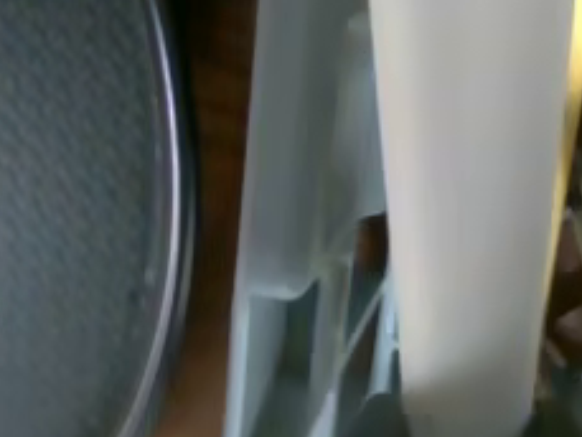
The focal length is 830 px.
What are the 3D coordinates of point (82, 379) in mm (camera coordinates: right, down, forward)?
(-56, 44, 251)

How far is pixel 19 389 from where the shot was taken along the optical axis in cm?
25.9

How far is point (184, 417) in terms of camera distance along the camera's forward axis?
25.2 cm

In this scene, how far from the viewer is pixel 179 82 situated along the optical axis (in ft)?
0.69

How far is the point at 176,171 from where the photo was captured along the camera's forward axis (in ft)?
0.72

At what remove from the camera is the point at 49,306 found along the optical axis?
0.25m

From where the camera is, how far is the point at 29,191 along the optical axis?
9.31 inches

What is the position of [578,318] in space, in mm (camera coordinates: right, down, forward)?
(70, 25, 196)

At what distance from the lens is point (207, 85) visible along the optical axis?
0.21 meters

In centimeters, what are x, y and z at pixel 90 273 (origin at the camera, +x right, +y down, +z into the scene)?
(-5.2, 1.4, 24.0)

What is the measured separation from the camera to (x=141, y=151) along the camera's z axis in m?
0.22

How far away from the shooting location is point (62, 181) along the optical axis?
0.763 ft
